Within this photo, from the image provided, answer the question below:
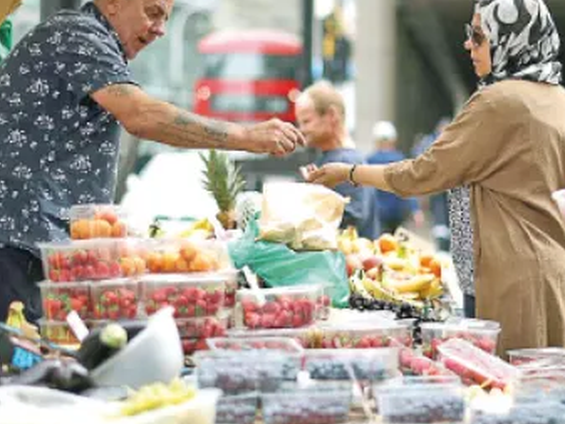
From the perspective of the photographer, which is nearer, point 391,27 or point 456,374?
point 456,374

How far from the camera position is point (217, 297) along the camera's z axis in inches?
219

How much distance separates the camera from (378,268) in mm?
7488

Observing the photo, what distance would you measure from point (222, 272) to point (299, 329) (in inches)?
14.4

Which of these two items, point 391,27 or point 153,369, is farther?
point 391,27

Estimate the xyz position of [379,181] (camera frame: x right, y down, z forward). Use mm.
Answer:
(369, -114, 6654)

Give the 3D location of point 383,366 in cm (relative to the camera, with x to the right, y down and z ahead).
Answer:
(28, 43, 488)

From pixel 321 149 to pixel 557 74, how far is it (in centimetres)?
525

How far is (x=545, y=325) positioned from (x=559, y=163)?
0.60 metres

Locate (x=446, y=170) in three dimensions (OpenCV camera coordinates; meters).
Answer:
(0.59, -0.15, 6.35)

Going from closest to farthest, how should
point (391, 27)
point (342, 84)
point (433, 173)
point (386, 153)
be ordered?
point (433, 173)
point (386, 153)
point (391, 27)
point (342, 84)

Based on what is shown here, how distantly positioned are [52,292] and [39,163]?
3.70 feet

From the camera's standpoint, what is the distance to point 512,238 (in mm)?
6379

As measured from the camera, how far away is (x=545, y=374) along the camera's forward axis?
16.7ft

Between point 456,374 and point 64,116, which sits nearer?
point 456,374

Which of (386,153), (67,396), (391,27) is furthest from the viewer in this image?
(391,27)

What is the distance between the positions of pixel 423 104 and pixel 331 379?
148 ft

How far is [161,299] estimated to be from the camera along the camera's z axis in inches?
216

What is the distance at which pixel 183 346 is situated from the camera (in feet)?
18.2

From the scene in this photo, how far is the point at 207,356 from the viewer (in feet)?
15.3

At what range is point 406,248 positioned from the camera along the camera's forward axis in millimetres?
8096

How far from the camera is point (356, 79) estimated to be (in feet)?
112

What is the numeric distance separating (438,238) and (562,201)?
1507cm
